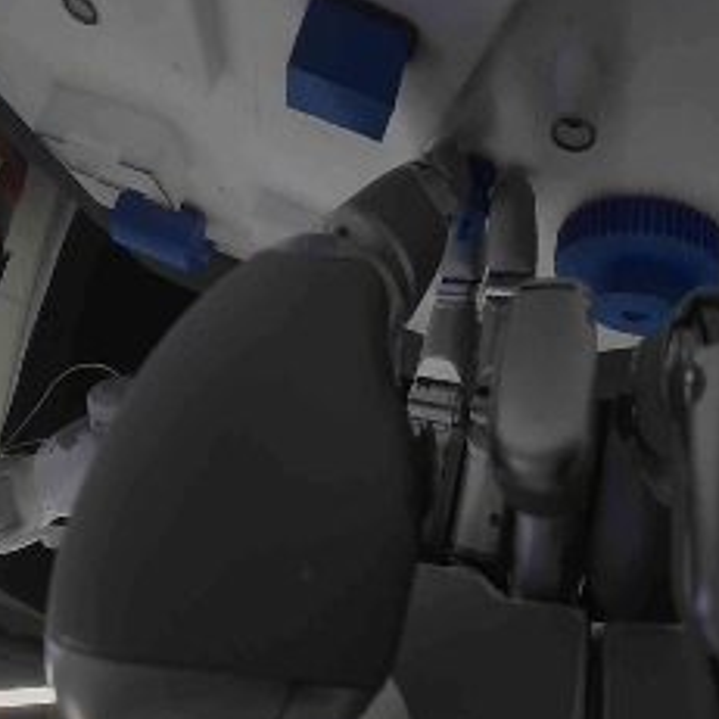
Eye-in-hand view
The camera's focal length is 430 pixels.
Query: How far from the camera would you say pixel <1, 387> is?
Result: Around 1143 mm.
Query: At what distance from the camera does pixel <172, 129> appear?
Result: Estimated at 159 mm.
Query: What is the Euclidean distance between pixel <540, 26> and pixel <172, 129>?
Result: Around 148 mm, point to point.
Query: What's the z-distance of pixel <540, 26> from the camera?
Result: 71 mm.
